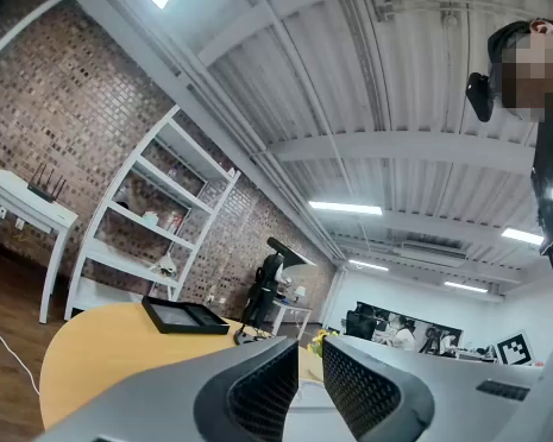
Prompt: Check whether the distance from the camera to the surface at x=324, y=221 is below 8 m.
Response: yes

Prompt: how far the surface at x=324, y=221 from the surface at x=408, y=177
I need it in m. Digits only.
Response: 2.54

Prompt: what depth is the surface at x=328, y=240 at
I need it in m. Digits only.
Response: 4.66

